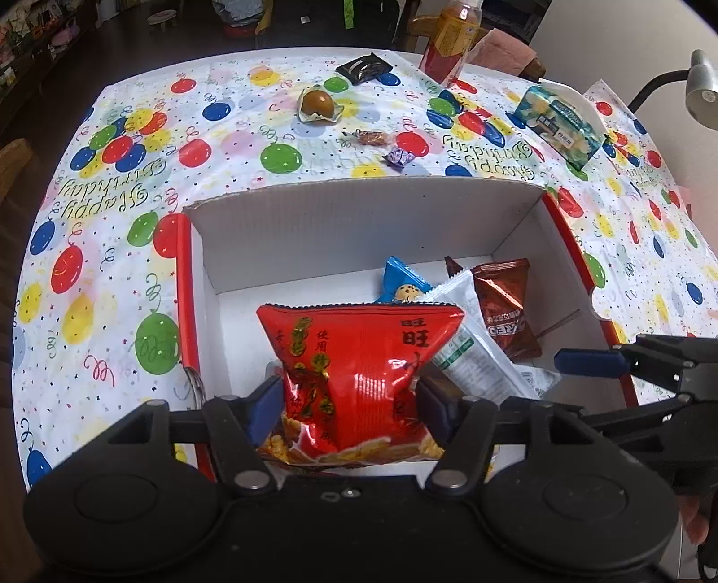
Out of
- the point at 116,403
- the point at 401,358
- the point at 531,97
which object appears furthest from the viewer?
the point at 531,97

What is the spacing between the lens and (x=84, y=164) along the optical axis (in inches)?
11.60

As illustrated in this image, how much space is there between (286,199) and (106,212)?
23.4 cm

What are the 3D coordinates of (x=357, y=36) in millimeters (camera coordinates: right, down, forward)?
(28, -1525, 1444)

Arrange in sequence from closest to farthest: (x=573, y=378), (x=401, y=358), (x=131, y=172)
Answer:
(x=401, y=358)
(x=573, y=378)
(x=131, y=172)

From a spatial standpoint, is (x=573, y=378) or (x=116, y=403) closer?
(x=116, y=403)

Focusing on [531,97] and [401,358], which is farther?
[531,97]

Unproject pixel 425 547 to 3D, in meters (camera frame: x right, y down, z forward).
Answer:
(0.012, 0.040, 0.043)

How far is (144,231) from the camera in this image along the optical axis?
0.893 ft

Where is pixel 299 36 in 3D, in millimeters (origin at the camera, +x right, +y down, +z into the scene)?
(-285, -1446, 1351)

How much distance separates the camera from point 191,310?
15.3cm

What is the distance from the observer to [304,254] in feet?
0.819

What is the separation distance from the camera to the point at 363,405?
5.10 inches

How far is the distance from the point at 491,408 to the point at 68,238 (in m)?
0.393

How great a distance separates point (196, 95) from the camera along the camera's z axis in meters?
0.369

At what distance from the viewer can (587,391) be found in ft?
0.723

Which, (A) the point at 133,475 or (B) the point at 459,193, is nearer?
(A) the point at 133,475

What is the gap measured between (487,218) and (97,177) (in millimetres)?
426

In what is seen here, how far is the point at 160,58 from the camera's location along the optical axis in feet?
5.100

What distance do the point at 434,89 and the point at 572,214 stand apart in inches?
11.38

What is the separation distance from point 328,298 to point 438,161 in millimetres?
235

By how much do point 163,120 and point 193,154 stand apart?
0.101 m

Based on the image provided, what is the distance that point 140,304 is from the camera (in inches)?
9.72
